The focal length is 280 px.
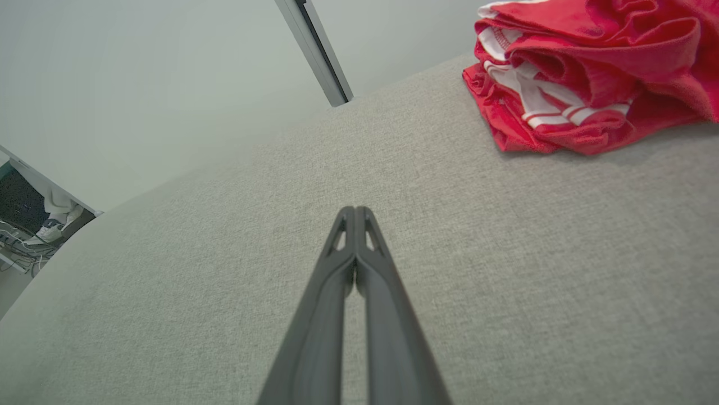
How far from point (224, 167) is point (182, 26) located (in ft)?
1.354

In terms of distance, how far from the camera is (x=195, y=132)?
0.769 meters

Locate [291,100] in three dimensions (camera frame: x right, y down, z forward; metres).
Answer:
(-0.165, -0.248, 0.701)

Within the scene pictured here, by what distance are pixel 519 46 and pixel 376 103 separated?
0.199 meters

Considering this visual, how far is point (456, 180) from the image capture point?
206 millimetres

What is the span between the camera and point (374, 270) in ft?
0.239

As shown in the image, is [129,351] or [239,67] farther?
[239,67]

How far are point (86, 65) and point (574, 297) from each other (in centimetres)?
99.6

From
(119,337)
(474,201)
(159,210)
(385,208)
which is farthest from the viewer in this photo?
(159,210)

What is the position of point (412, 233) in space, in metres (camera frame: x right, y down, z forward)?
(0.038, 0.024, 0.190)

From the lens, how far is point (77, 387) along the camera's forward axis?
228 millimetres

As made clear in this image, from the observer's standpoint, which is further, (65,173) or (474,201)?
(65,173)

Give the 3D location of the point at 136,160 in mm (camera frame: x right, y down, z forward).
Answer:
(-682, -118, 840)

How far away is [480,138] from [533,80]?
5.8 centimetres

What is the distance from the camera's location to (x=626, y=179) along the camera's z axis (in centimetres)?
15.8

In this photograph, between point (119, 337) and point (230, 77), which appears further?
point (230, 77)

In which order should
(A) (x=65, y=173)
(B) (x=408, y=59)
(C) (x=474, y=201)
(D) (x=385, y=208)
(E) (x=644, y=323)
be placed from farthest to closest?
1. (A) (x=65, y=173)
2. (B) (x=408, y=59)
3. (D) (x=385, y=208)
4. (C) (x=474, y=201)
5. (E) (x=644, y=323)

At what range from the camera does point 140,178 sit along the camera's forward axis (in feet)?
2.927

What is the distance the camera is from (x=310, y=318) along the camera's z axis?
63 millimetres

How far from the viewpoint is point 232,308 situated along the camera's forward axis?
0.690 feet

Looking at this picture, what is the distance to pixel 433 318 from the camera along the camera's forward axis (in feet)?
0.495

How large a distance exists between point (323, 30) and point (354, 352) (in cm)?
63.5

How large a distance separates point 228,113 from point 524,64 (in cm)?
70.9
